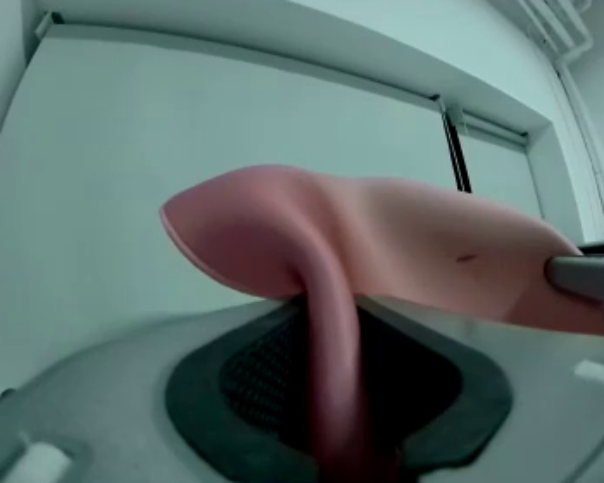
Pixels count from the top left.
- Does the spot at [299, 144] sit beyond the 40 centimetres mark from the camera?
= Yes
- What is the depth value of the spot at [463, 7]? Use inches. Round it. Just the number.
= 30
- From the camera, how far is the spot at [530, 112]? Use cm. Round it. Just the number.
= 87
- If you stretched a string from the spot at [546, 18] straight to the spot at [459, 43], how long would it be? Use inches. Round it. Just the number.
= 61
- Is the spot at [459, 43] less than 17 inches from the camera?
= No
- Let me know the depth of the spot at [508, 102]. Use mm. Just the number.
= 801
